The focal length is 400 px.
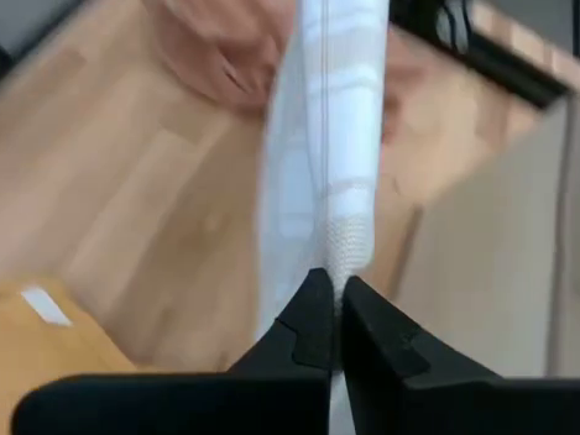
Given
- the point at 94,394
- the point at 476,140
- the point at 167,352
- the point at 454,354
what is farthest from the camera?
the point at 476,140

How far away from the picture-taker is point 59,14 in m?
0.42

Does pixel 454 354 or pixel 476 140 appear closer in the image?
pixel 454 354

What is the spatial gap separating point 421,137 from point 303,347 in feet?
1.65

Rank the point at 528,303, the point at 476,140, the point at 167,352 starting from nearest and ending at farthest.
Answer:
the point at 528,303
the point at 167,352
the point at 476,140

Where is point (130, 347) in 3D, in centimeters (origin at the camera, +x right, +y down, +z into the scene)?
(-12.8, 10.5, 32.2)

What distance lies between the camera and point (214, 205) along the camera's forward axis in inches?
15.46

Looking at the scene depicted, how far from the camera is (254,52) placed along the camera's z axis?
0.42 m

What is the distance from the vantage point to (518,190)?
29.9 centimetres

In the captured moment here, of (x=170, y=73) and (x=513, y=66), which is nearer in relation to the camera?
(x=170, y=73)

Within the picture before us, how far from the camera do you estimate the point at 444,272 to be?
1.121ft

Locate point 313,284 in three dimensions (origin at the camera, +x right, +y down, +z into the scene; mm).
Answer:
(6, 16, 95)

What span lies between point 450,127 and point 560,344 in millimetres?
400

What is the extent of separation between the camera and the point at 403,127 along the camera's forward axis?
0.52 metres

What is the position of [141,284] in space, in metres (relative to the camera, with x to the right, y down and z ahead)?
(-0.127, 0.058, 0.343)

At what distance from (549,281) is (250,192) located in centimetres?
27.2

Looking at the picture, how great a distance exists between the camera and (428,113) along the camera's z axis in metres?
0.55

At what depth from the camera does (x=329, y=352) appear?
0.211 feet

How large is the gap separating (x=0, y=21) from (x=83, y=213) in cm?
22.3

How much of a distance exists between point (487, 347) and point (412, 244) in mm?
199

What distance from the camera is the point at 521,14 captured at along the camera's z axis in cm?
226.7

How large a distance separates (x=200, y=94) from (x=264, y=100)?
0.227ft

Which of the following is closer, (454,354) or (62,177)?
(454,354)
